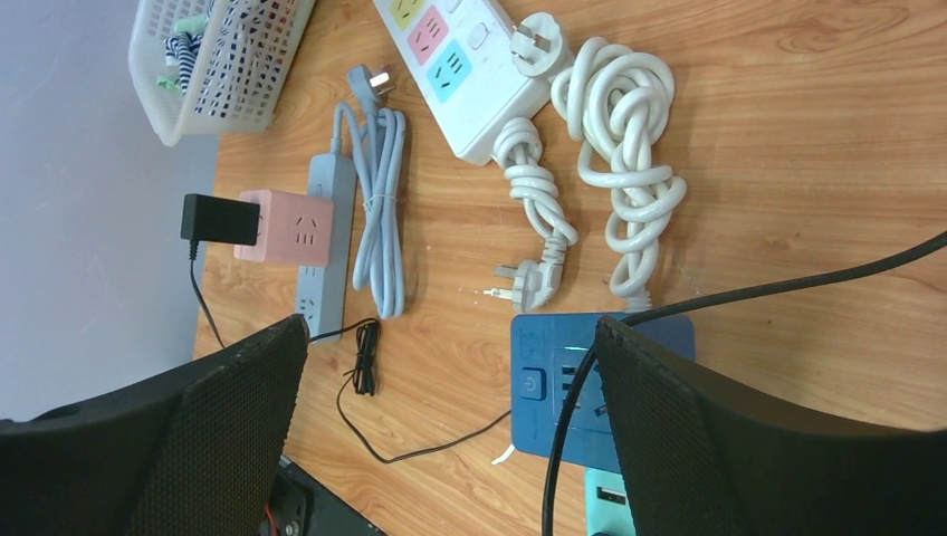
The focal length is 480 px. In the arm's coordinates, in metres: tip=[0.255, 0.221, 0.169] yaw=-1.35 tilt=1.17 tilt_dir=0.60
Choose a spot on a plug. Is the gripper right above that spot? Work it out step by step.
Plug: pixel (541, 50)
Where the gripper would land: (559, 330)
Error right in the image ≈ -0.031 m
Error up in the image ≈ 0.159 m
Image right, in the arm's axes = (cos(yaw), sin(yaw)) = (cos(-1.35), sin(-1.35)) = (0.219, -0.976)
Image up, in the arm's axes = (-sin(yaw), cos(yaw)) = (0.976, 0.219)
Move = error right * image right + error up * image up = -0.031 * (0.219, -0.976) + 0.159 * (0.976, 0.219) = (0.148, 0.065) m
Goal = tip + move = (0.255, 0.221) + (0.148, 0.065) = (0.403, 0.286) m
Length of the move = sqrt(0.148^2 + 0.065^2) = 0.162 m
Lined up (within 0.02 m)? 0.162 >= 0.02, so no
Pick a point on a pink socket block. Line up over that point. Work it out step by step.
Pink socket block: pixel (294, 231)
Where the gripper would land: (559, 330)
Error right in the image ≈ -0.261 m
Error up in the image ≈ 0.084 m
Image right, in the arm's axes = (cos(yaw), sin(yaw)) = (cos(-1.35), sin(-1.35)) = (0.219, -0.976)
Image up, in the arm's axes = (-sin(yaw), cos(yaw)) = (0.976, 0.219)
Move = error right * image right + error up * image up = -0.261 * (0.219, -0.976) + 0.084 * (0.976, 0.219) = (0.025, 0.273) m
Goal = tip + move = (0.255, 0.221) + (0.025, 0.273) = (0.280, 0.494) m
Length of the move = sqrt(0.025^2 + 0.273^2) = 0.274 m
Lined up before moving (within 0.02 m)? 0.274 >= 0.02, so no
